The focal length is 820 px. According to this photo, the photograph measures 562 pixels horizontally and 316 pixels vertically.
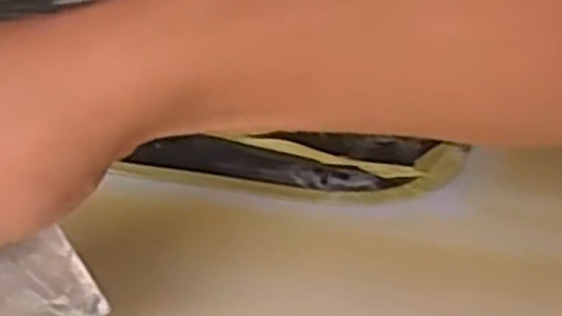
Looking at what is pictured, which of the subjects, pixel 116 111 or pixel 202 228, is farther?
pixel 202 228

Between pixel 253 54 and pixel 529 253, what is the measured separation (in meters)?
0.221

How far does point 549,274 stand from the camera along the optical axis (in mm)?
390

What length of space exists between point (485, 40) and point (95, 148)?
0.121m

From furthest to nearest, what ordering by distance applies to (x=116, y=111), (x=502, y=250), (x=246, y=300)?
(x=502, y=250), (x=246, y=300), (x=116, y=111)

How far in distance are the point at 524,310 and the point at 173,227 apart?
0.176m

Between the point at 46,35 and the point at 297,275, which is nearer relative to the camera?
the point at 46,35

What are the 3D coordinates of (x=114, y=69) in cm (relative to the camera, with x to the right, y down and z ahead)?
(-4.8, -2.5, 23.8)

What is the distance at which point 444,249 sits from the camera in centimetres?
40.3

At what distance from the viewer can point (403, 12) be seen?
0.800 ft

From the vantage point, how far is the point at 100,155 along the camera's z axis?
0.247 metres

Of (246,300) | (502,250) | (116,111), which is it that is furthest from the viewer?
(502,250)

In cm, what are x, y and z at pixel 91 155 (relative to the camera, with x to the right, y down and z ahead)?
(-5.6, -0.1, 24.4)

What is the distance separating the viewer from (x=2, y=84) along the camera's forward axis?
0.238 meters

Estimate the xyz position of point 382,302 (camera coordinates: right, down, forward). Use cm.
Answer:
(4.6, 6.6, 36.7)

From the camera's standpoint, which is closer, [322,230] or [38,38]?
[38,38]

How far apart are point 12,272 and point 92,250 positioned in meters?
0.110

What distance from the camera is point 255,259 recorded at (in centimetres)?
39.4

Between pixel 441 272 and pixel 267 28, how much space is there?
7.50 inches

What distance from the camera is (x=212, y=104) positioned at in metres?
0.254

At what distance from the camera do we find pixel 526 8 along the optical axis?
9.71 inches

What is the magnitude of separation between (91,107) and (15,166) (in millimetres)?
28

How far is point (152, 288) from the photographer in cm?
37.7
